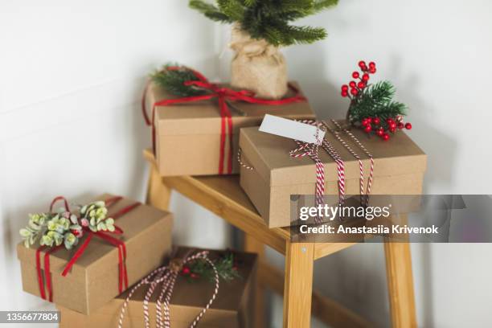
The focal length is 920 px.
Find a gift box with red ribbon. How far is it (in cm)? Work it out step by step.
Location: (208, 124)
Edge pixels: (152, 137), (306, 101)
Size in the image = √((306 - 152)² + (137 - 101)²) = 158 px
Actual size ≈ 22.9 cm
Distance = focal length · actual size / size in the image = 920 · 22.9 / 158 = 133.3 cm
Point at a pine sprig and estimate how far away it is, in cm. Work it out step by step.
Location: (374, 104)
Edge pixels: (352, 72), (393, 133)
Size in the image = √((393 - 352)² + (133 - 72)²) = 73 px
Actual size ≈ 10.2 cm
Distance = focal length · actual size / size in the image = 920 · 10.2 / 73 = 128.5 cm
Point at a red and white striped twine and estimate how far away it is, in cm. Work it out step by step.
Location: (321, 166)
Edge pixels: (305, 120), (341, 206)
Size in the image = √((341 - 305)² + (206 - 120)²) = 93 px
Actual size ≈ 12.2 cm
Distance = focal length · actual size / size in the image = 920 · 12.2 / 93 = 120.7 cm
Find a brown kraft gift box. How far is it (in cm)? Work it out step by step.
Location: (302, 170)
Edge pixels: (241, 175), (426, 162)
Size in the image = √((426 - 241)² + (175 - 162)²) = 185 px
Actual size ≈ 24.5 cm
Distance = focal length · actual size / size in the image = 920 · 24.5 / 185 = 121.8 cm
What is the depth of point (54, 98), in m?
1.348
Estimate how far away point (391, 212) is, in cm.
125.5
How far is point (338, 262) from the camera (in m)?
1.596
